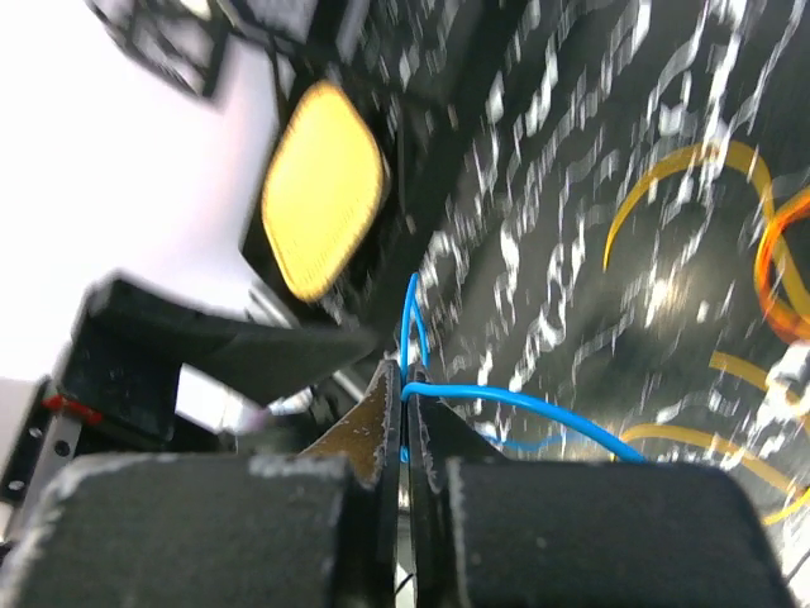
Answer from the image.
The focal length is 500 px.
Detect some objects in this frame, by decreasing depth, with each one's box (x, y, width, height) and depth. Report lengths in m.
yellow rubber band: [602, 141, 208, 174], 0.310 m
yellow rubber band: [709, 351, 101, 86], 0.304 m
orange rubber band: [754, 189, 56, 154], 0.291 m

